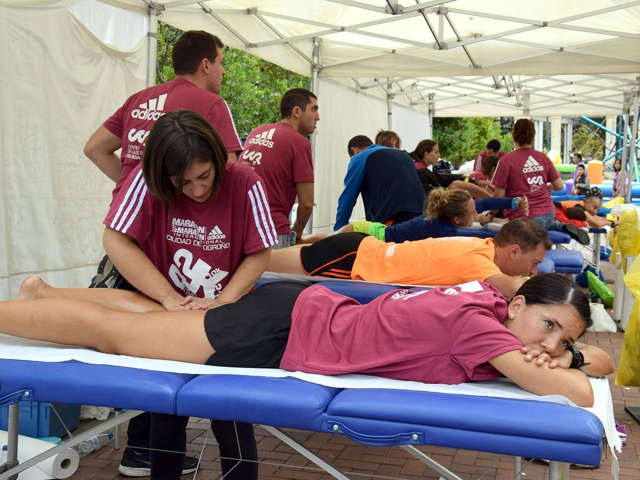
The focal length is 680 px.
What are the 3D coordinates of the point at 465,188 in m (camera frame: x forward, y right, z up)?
(6.20, 1.33, 0.47)

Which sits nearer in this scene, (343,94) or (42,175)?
(42,175)

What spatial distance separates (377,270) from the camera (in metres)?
3.26

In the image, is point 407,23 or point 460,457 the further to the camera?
point 407,23

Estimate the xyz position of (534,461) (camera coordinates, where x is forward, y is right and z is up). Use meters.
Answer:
(2.65, 0.84, -0.87)

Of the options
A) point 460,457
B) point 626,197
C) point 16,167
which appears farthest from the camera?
point 626,197

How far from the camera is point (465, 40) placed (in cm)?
641

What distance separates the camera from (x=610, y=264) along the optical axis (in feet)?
28.4

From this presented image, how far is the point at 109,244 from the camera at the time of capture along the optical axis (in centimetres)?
210

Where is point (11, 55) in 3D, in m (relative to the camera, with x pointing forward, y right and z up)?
(3.25, -1.46, 0.87)

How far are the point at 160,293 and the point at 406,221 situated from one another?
7.03ft

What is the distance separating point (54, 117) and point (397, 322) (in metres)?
2.56

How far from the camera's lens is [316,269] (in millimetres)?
3329

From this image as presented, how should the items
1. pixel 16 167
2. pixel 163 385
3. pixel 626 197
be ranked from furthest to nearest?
pixel 626 197 > pixel 16 167 > pixel 163 385

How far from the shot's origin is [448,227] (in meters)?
3.73

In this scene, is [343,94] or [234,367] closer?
[234,367]

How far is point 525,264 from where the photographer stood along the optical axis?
3107mm

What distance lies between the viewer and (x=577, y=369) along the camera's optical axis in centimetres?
164

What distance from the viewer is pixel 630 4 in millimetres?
5396

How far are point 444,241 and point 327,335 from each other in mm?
1487

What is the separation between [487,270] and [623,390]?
4.15ft

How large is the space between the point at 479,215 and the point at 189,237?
381cm

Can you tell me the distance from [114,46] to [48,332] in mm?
2513
